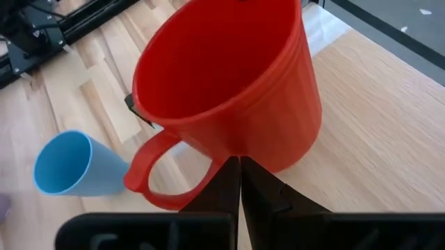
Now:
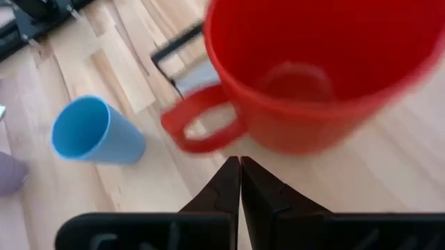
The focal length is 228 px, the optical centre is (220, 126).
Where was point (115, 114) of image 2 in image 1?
[98, 146]
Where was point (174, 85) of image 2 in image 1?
[149, 122]
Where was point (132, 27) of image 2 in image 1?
[120, 59]
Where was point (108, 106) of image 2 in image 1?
[91, 140]
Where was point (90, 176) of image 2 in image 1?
[74, 208]
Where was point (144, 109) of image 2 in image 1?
[130, 138]
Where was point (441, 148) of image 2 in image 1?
[394, 181]
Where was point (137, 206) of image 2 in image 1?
hidden
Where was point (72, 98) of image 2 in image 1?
[59, 130]
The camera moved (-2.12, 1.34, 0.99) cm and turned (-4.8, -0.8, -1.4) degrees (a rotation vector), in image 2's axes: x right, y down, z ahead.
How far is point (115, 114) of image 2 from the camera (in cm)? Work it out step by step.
Match in image 1: (98, 146)
Lens distortion: small
With the camera's turn undone = (98, 146) rotated by (4.8, 0.8, 1.4) degrees = (102, 124)
Disparity in x = 102 - 115 = -13 px
Pixels from centre = 102 - 220 = -118 px
Depth = (focal length · move right - pixels from centre · move ahead) / disparity = (228 · (-2.12) - (-118) · 0.99) / (-13) = (-483.36 - (-116.82)) / (-13) = -366.54 / (-13) = 28.2 cm
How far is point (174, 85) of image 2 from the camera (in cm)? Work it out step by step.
Match in image 1: (149, 122)
Lens distortion: small
With the camera's turn undone = (149, 122) rotated by (4.8, 0.8, 1.4) degrees = (152, 101)
Disparity in x = 152 - 174 = -22 px
Pixels from centre = 152 - 220 = -68 px
Depth = (focal length · move right - pixels from centre · move ahead) / disparity = (228 · (-2.12) - (-68) · 0.99) / (-22) = (-483.36 - (-67.32)) / (-22) = -416.04 / (-22) = 18.9 cm
